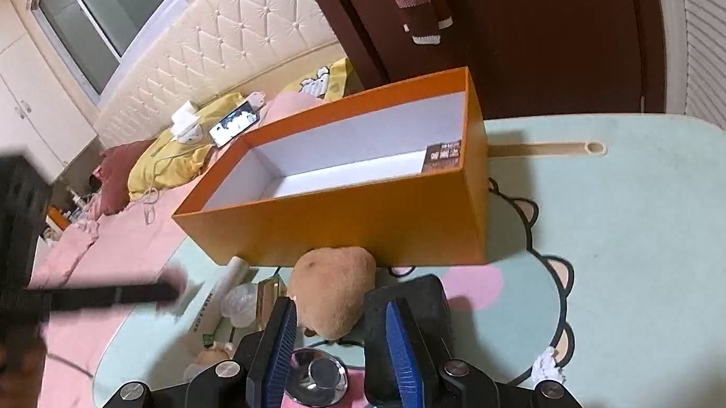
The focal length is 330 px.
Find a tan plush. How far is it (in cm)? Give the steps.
Position in the image: (329, 280)
Opposite edges: (309, 330), (347, 247)
Size in pixels = sqrt((347 - 309)**2 + (330 - 247)**2) = 91 px
Physical size ~ 5.1 cm
Distance = focal length * physical size / size in pixels = 330 * 5.1 / 91 = 18.5 cm
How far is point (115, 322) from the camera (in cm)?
31.5
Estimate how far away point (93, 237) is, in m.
1.213
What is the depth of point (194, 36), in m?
0.835
